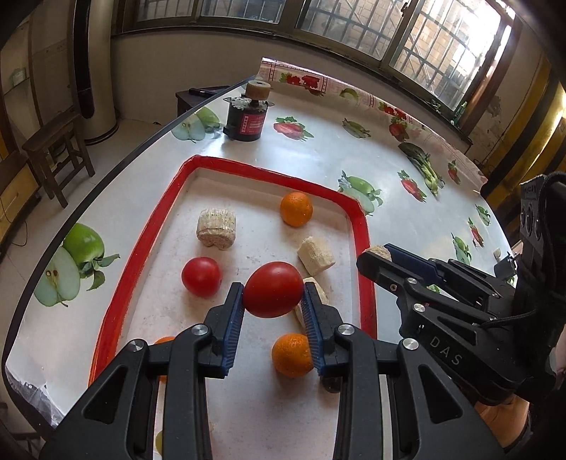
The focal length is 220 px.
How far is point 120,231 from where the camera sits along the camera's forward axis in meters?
0.18

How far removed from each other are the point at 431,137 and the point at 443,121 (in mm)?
840

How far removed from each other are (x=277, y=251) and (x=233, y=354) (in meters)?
0.14

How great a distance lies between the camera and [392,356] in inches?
2.43

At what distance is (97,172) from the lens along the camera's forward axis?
1.12 m

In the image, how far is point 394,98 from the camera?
0.96 meters

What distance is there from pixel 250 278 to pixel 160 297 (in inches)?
3.82

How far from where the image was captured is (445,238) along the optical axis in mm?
314

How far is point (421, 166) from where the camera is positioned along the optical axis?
429mm

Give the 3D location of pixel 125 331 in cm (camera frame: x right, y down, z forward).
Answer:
(-11.6, 7.8, 13.1)

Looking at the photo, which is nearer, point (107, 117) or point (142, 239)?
point (142, 239)

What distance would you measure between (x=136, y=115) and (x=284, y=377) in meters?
2.14

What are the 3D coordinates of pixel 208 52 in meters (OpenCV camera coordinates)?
(-0.410, -1.156, 1.008)

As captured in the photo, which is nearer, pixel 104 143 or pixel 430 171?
pixel 430 171

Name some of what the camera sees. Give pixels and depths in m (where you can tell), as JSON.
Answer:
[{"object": "red tomato", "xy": [273, 289], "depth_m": 0.105}, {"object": "wooden stool", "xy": [49, 134]}, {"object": "cork wheel", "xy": [258, 90], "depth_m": 0.253}, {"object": "red-rimmed tray", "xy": [364, 244]}]

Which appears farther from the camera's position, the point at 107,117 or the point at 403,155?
the point at 107,117

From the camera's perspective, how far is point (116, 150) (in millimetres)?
1267

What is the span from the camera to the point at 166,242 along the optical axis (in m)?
0.19
